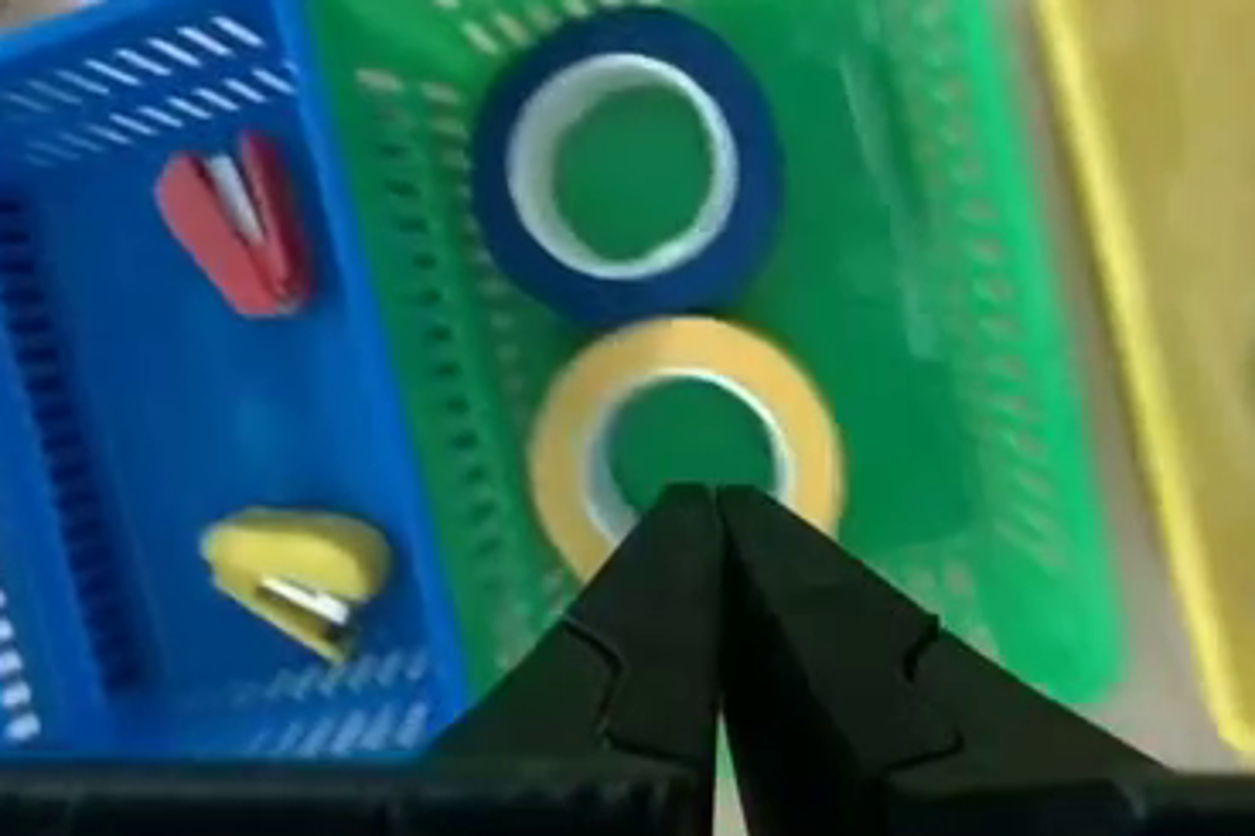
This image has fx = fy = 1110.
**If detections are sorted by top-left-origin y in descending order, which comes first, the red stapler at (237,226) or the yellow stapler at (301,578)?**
the yellow stapler

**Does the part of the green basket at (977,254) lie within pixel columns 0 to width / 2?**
no

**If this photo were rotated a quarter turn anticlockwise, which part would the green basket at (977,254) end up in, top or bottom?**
top

